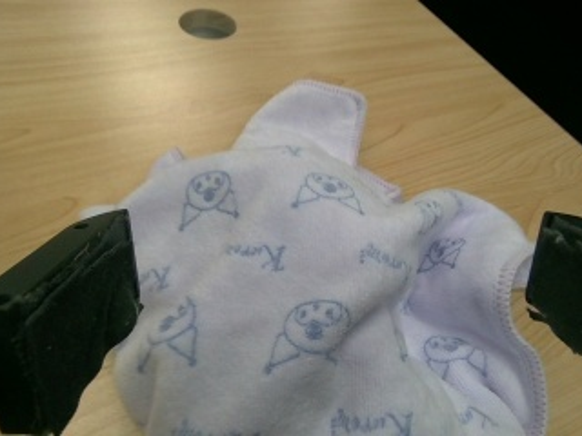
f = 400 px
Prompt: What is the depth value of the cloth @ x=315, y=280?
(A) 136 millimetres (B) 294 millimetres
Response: A

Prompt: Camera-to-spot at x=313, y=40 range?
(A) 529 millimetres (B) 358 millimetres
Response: B

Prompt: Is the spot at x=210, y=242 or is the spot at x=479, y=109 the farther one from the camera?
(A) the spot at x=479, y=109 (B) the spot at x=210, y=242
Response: A

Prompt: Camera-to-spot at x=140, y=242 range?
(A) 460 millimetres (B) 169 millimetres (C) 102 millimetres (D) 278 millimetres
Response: B

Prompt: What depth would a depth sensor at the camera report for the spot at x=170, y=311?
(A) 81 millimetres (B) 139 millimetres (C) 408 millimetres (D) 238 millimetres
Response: B

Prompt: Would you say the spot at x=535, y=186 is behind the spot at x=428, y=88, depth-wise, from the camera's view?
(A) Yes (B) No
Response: B

